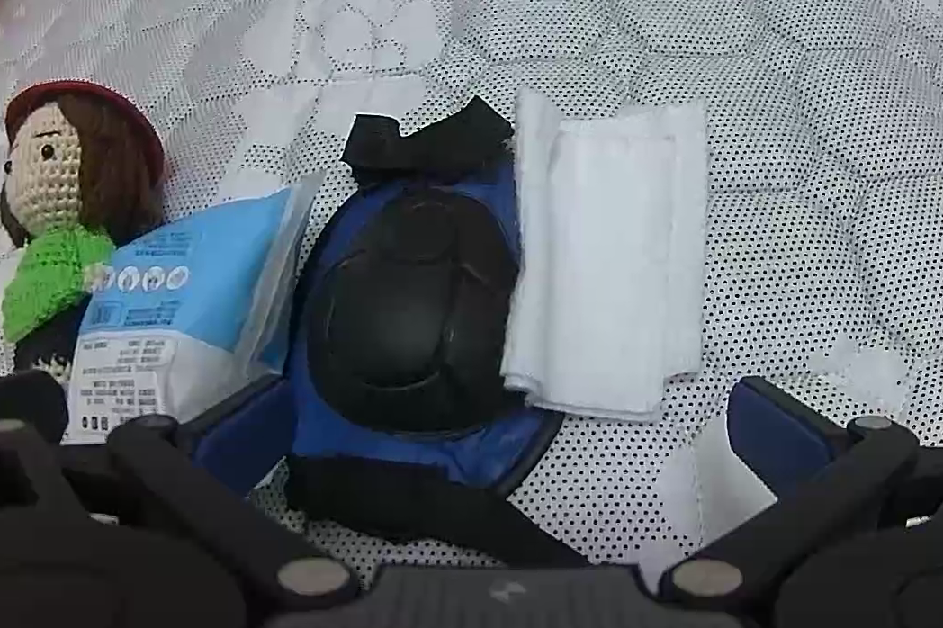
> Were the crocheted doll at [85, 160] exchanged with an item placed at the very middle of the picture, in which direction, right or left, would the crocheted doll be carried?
right
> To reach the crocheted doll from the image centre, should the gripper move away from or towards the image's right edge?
away from
